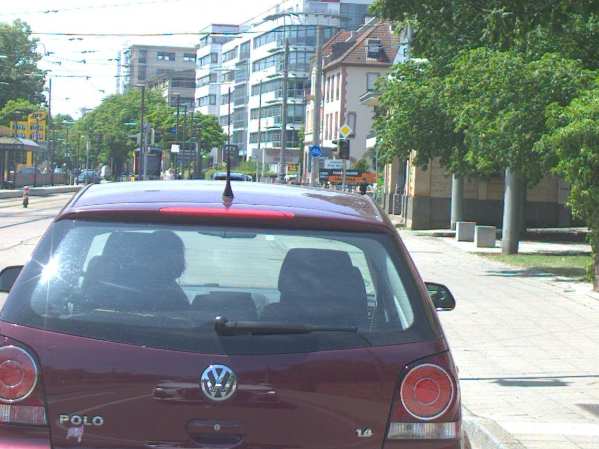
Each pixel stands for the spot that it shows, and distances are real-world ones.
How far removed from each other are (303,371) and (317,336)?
0.12 m

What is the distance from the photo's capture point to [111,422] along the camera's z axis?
555 centimetres

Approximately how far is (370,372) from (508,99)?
3572 centimetres

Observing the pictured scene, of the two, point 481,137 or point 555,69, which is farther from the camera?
point 481,137

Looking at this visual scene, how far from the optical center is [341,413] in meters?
5.57

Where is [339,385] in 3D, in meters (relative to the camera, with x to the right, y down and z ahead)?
(0.11, 0.46, 5.49)

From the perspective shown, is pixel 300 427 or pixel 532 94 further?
pixel 532 94

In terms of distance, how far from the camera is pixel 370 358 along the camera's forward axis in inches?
221

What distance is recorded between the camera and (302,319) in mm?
5922

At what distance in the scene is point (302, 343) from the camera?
18.3 ft

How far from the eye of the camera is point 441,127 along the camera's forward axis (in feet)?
175

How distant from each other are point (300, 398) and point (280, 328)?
4.46ft

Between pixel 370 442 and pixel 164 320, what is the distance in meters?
0.80

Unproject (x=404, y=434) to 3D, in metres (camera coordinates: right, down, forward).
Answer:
(0.31, 0.62, 5.64)

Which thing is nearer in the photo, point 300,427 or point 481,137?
point 300,427

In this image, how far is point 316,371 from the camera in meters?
5.58

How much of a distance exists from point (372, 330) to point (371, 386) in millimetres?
166

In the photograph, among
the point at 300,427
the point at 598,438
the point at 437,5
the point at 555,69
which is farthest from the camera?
the point at 555,69

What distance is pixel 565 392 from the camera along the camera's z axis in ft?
45.4

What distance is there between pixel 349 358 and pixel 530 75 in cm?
3445

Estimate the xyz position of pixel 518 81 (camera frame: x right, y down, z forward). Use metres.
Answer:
(4.79, -3.10, 41.69)

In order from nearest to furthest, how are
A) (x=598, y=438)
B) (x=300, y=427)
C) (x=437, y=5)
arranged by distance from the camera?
(x=300, y=427), (x=598, y=438), (x=437, y=5)

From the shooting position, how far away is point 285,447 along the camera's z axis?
553 centimetres
